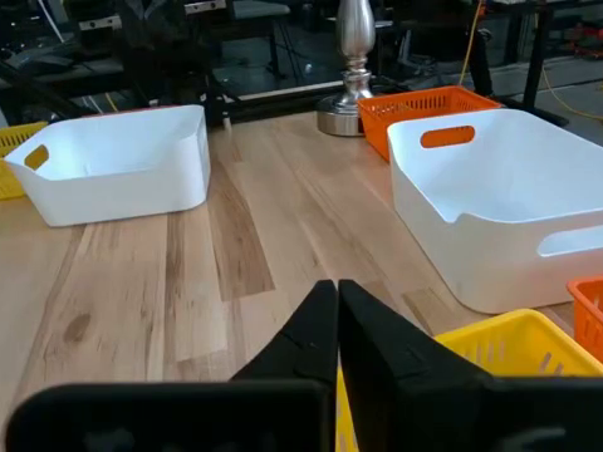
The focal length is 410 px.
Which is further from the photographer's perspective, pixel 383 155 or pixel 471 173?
pixel 383 155

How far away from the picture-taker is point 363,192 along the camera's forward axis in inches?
17.80

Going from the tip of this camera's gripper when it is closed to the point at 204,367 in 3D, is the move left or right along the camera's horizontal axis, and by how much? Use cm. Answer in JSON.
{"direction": "left", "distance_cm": 7.4}

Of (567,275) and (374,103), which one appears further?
(374,103)

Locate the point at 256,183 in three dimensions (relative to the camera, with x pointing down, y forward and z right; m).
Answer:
(-0.051, 0.494, -0.054)

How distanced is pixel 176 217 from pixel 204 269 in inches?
4.26

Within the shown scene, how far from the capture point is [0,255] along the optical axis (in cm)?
40.5

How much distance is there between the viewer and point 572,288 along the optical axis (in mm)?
224

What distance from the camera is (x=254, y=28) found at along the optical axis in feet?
3.430

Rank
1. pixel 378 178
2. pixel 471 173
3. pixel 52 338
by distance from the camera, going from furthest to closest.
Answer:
1. pixel 378 178
2. pixel 471 173
3. pixel 52 338

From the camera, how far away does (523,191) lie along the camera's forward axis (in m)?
0.393

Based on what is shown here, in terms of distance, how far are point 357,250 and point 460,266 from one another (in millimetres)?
100

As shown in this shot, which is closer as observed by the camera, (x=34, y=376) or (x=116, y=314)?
(x=34, y=376)

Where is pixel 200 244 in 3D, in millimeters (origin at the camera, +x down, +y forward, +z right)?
(18, 393, -98)

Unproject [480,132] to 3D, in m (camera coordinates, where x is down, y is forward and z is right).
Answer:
(-0.095, 0.411, 0.182)

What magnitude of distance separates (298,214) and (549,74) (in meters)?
4.133

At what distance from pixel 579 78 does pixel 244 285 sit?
4180 millimetres

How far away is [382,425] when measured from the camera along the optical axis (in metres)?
0.065

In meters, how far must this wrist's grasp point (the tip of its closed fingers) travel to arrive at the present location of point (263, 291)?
0.223

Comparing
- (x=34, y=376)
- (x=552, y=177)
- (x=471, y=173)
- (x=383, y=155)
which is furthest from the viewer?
(x=383, y=155)

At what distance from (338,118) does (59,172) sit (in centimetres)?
37.9

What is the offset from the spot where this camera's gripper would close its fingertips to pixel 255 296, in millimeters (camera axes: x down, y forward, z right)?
(37, 211, -46)

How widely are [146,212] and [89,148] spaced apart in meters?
0.156

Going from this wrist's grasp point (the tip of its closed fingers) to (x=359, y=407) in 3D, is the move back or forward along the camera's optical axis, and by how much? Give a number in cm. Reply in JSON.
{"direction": "back", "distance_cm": 3.0}

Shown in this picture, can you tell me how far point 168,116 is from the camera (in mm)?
513

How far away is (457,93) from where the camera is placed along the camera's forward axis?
0.574 metres

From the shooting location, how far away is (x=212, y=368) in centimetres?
26.4
